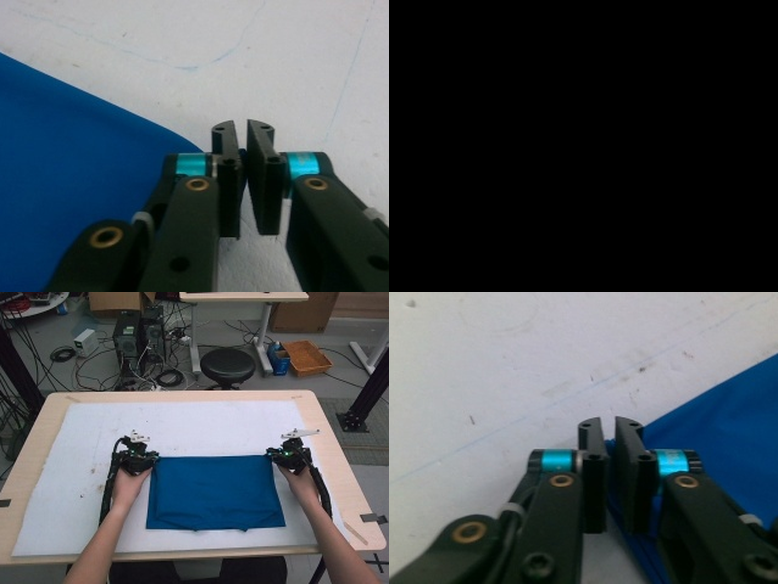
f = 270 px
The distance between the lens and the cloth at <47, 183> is 12.9 cm.
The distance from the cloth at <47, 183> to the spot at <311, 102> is 14.2 cm.
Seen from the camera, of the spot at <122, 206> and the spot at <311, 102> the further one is the spot at <311, 102>.
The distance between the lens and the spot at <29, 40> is 19.4 cm.
